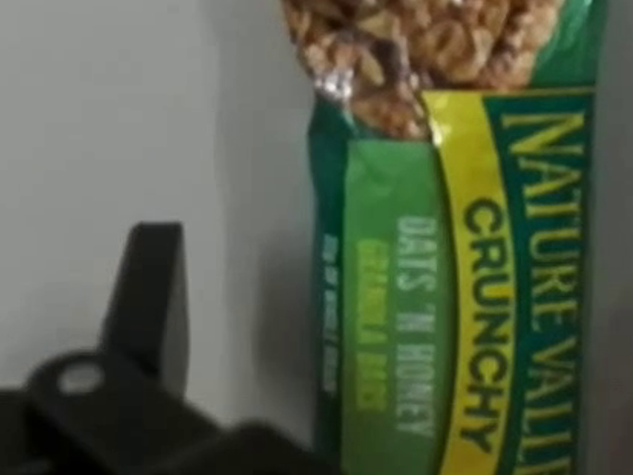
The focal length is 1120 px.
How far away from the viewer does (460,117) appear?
0.151 meters

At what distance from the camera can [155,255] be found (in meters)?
0.144

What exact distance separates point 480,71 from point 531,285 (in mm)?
31

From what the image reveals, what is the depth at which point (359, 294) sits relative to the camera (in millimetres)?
159

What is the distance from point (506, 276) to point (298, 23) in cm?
4.6

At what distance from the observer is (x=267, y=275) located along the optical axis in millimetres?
183

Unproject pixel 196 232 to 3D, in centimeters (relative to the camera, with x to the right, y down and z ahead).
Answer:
(-1.9, -0.1, 18.1)

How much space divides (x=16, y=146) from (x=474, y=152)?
0.243 ft

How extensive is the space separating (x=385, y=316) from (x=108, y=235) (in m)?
0.050

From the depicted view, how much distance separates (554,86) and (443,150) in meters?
0.017

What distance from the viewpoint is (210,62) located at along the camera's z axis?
17.4 centimetres

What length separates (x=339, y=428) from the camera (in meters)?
0.166

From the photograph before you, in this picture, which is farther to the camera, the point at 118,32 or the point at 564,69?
the point at 118,32

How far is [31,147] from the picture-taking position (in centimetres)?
17.7

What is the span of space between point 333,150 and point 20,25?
55mm

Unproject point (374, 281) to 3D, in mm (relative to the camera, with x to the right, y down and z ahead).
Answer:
(8, 6, 158)

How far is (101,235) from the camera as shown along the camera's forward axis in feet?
0.594

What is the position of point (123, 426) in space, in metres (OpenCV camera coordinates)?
(-0.018, 0.017, 0.105)

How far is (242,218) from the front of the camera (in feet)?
0.593
